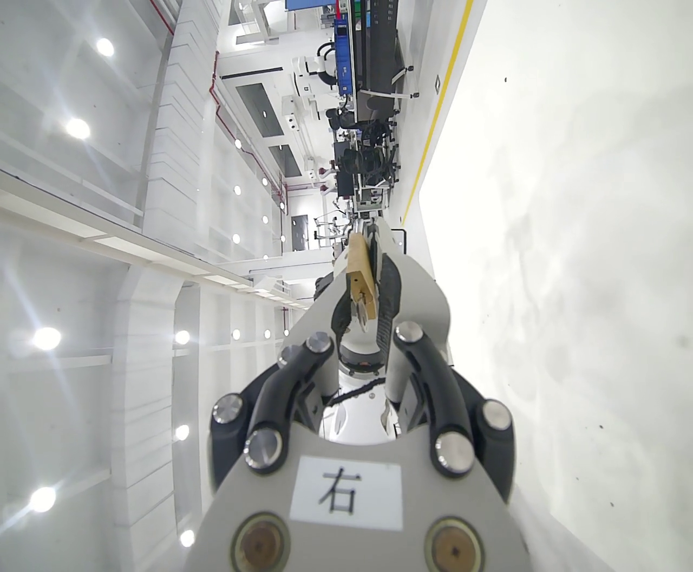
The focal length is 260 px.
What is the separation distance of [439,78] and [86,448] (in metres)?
5.108

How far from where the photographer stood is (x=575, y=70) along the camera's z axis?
0.594 ft

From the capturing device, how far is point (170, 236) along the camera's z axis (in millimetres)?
3669

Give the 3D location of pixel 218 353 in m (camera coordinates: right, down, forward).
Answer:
(-2.280, 1.503, 4.617)

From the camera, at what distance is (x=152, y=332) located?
3335 millimetres

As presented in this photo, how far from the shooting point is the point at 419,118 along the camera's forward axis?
9.689 feet

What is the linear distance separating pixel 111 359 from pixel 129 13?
4.910m

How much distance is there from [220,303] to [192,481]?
2.805 metres

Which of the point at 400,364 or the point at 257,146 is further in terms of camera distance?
the point at 257,146

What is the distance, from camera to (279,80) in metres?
5.437

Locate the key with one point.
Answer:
(360, 320)

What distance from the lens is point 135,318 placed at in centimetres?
311.4

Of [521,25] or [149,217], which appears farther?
[149,217]

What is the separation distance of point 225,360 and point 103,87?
177.55 inches

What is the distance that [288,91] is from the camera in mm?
5626

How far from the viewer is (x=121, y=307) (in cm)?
306.1

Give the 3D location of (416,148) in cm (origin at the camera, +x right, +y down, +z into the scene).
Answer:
(92.1, -157.2, 328.6)

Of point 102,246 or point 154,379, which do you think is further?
point 154,379
